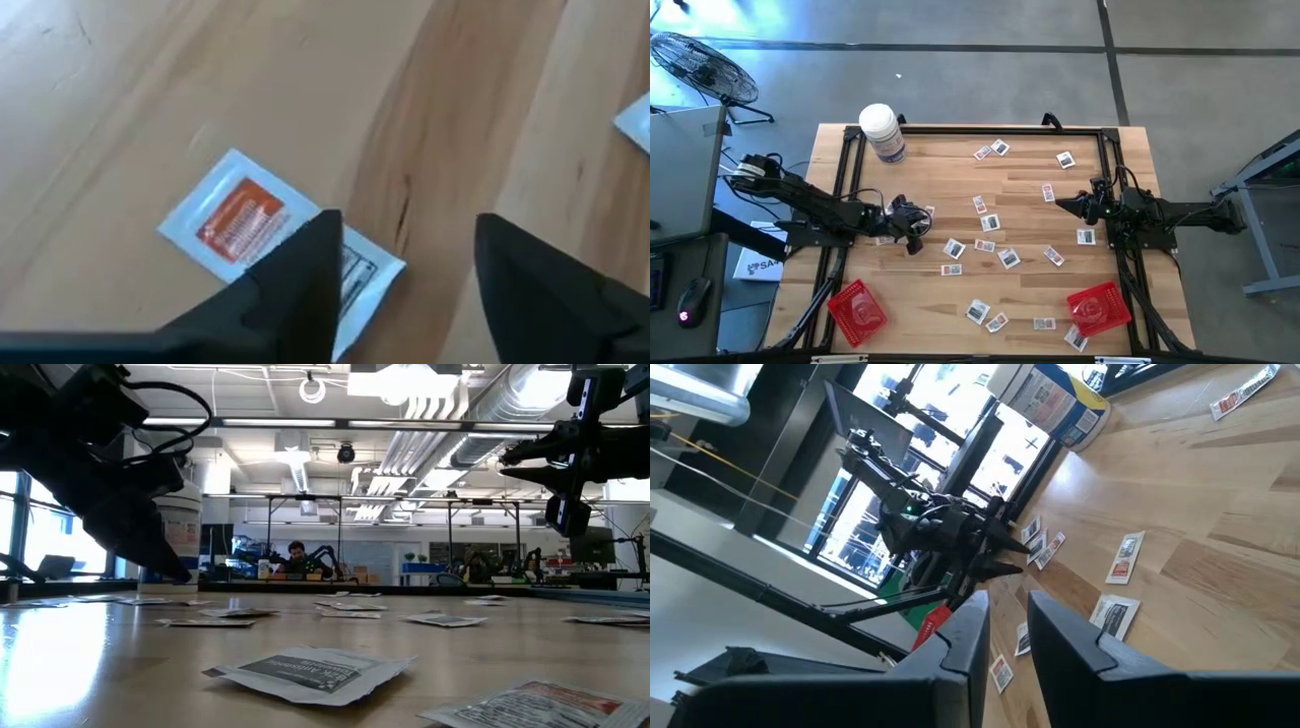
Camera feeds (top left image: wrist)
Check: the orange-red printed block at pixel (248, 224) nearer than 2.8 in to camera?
No.

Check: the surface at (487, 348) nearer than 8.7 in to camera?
Yes.

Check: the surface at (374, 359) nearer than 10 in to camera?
Yes.

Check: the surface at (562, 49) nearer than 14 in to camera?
Yes.

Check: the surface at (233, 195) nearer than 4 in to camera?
No.

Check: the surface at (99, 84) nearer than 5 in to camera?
No.

